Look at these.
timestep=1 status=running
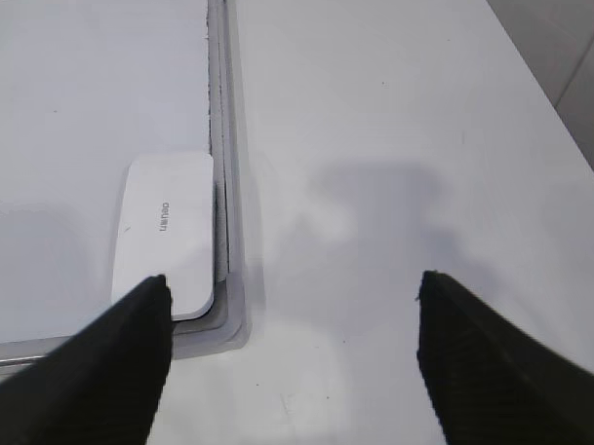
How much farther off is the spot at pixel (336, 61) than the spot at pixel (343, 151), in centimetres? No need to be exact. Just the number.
7
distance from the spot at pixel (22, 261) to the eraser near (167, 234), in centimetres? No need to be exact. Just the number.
11
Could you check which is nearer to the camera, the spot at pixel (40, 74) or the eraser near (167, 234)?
eraser near (167, 234)
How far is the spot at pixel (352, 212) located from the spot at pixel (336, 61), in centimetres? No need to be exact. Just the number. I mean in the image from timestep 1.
18
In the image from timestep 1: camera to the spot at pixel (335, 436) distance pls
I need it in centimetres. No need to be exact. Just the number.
27
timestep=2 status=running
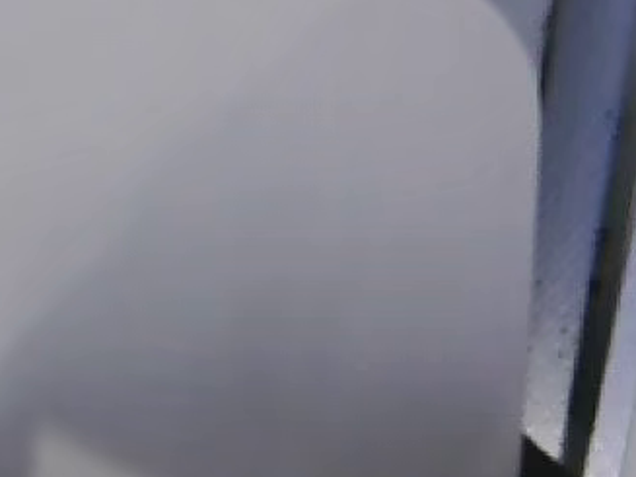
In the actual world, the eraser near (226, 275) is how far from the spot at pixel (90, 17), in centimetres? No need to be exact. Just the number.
3
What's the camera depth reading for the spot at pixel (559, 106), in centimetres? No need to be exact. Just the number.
13
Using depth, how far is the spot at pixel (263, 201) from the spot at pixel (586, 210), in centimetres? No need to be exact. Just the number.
6
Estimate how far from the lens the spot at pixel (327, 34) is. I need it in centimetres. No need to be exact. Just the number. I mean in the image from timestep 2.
8
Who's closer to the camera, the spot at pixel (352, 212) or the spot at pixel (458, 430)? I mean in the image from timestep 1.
spot at pixel (458, 430)
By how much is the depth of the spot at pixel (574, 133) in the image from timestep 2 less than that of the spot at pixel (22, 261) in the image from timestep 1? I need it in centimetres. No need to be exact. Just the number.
20
